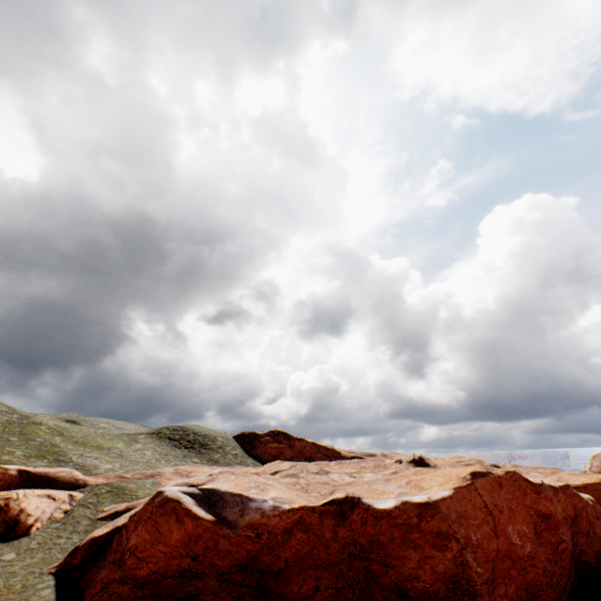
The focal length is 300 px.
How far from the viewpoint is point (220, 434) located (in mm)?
64750

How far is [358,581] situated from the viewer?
679 inches

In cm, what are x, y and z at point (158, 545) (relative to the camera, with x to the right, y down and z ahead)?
(-772, 1327, 1630)

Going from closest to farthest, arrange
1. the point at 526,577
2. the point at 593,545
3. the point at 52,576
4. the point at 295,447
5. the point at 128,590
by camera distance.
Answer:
the point at 128,590
the point at 52,576
the point at 526,577
the point at 593,545
the point at 295,447

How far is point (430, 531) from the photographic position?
16.7 meters

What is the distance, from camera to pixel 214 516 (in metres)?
17.1

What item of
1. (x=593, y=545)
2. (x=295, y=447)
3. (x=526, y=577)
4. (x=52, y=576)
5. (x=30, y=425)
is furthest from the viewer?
(x=295, y=447)

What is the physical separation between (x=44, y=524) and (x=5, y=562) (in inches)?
193

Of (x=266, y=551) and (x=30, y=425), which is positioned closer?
(x=266, y=551)

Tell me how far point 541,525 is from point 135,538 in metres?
26.1

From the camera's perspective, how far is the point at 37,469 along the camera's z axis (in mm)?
27078

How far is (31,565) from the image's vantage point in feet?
58.5

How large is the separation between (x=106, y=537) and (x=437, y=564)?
63.2ft

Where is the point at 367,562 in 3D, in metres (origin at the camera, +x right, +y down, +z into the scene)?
(3.83, 14.96, 17.12)

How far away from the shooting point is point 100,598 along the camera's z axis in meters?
15.6

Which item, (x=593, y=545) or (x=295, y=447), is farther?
(x=295, y=447)

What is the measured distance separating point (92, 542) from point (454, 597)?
2120 cm

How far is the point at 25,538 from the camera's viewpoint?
20.3m

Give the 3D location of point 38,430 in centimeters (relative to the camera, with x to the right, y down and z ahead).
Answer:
(-3892, 1935, 4472)

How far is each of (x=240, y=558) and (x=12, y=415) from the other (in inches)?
2095

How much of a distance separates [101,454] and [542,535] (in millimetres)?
47685

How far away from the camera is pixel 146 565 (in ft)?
53.0
